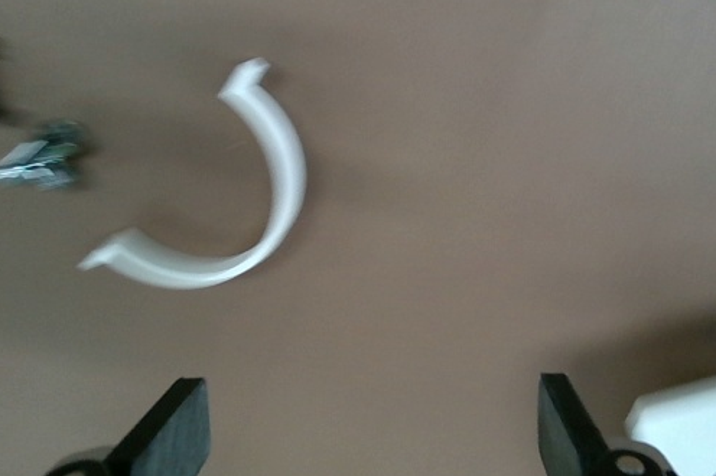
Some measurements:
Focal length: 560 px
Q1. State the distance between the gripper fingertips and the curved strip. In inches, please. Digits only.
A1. 12.5

